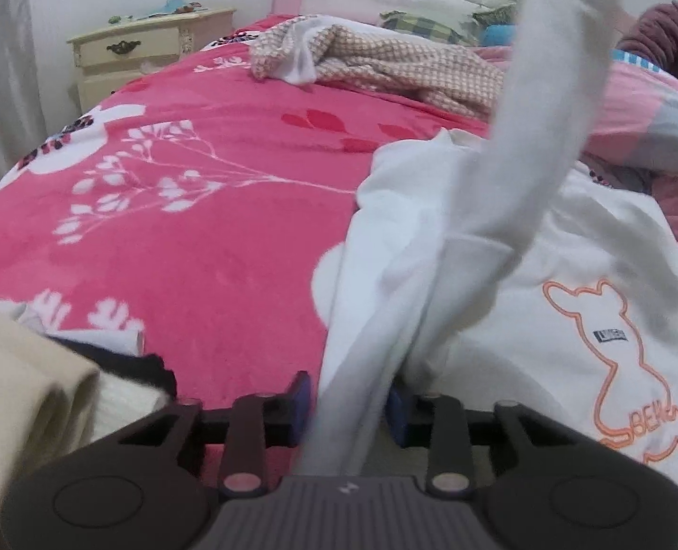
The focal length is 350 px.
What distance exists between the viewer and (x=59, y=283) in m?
0.177

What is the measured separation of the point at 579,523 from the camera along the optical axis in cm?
3.8

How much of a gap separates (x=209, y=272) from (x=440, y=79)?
45.5 centimetres

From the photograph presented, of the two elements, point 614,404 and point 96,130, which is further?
point 96,130

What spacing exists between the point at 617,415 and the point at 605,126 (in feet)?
1.551

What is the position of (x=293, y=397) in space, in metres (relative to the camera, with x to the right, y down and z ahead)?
(-0.014, 0.037, 0.103)

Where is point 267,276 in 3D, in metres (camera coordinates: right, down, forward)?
(-0.043, 0.001, 0.209)

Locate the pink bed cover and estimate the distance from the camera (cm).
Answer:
(201, 257), 21.2 cm

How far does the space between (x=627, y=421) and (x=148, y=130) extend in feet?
1.622

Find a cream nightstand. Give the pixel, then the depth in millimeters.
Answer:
(141,54), 883 millimeters

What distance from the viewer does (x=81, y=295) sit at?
6.87 inches

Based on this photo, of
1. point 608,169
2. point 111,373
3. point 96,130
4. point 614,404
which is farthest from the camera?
point 608,169

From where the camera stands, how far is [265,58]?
1.444ft

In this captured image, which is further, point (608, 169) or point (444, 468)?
point (608, 169)

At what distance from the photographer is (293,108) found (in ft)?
1.324

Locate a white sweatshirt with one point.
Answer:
(558,315)

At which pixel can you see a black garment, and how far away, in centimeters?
(141, 371), 12.5 centimeters

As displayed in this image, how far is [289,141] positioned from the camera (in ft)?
1.111

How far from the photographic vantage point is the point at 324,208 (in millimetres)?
266

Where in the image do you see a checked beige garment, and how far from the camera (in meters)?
[390,63], 0.476 meters

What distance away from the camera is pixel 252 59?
449 mm
